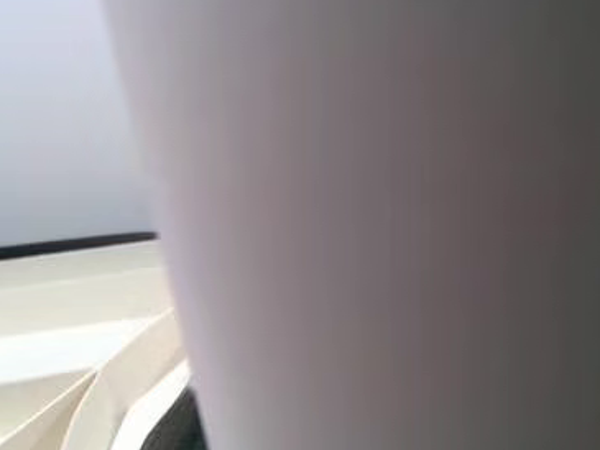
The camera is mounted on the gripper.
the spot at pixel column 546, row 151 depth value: 1.5 inches
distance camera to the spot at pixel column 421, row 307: 1.8 inches
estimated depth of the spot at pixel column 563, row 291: 1.7 inches
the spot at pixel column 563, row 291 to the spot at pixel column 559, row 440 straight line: 0.5 inches
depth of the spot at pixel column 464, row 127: 1.6 inches
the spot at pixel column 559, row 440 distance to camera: 1.9 inches
